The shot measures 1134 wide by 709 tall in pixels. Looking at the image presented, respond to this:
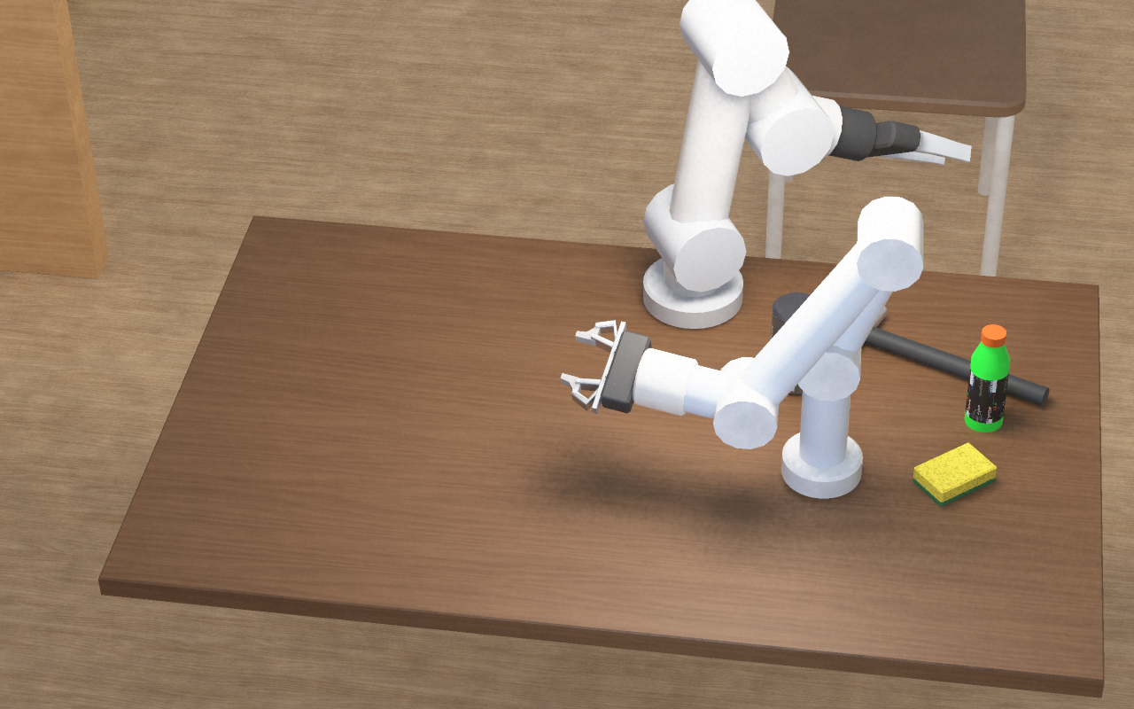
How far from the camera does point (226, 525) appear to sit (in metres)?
3.032

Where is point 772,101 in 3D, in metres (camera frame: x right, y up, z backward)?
(0.259, 0.319, -3.155)

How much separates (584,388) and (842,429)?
1.038 ft

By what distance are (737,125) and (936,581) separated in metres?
0.637

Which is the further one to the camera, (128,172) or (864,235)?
(128,172)

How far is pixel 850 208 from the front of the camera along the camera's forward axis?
4.729 meters

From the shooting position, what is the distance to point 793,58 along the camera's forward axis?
4.288m

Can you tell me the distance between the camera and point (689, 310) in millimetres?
3293

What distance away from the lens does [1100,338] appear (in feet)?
14.496

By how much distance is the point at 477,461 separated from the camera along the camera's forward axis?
3.117 meters

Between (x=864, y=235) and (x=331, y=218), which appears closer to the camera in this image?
(x=864, y=235)

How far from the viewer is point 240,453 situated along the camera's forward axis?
10.285ft

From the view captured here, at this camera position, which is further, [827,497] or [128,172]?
[128,172]

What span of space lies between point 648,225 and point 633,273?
0.119 metres

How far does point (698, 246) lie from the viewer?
3235mm

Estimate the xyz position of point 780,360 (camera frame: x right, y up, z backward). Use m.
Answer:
(0.248, -0.007, -2.912)

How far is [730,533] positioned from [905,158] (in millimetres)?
651
